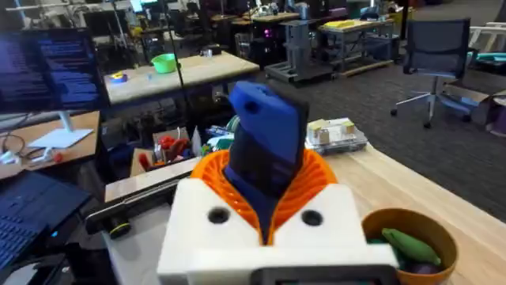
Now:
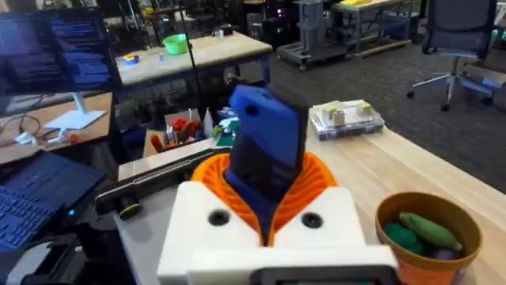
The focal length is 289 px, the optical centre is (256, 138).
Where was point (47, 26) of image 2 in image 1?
[34, 46]
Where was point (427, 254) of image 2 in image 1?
[408, 269]
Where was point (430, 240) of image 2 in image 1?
[411, 255]
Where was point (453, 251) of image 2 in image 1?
[433, 265]
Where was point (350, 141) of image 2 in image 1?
[335, 159]
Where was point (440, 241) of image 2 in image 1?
[420, 256]
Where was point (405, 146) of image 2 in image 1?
[388, 164]
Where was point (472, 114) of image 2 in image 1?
[452, 131]
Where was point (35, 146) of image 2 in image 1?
[18, 165]
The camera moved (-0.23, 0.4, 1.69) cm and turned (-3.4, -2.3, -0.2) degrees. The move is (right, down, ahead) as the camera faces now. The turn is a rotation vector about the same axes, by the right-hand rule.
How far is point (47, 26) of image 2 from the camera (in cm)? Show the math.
In image 1: (34, 46)
Lens distortion: small
Corrected for the turn = (34, 46) rotated by (3.4, 2.3, 0.2) degrees = (48, 29)
Disparity in y = 29 − 26 = 3 px, too small to triangulate
Depth ≈ 98.3 cm
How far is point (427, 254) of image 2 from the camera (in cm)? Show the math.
In image 1: (408, 269)
Lens distortion: small
Corrected for the turn = (408, 269) rotated by (3.4, 2.3, 0.2) degrees = (419, 252)
Disparity in x = 419 − 427 = -8 px, too small to triangulate
Depth ≈ 44.2 cm
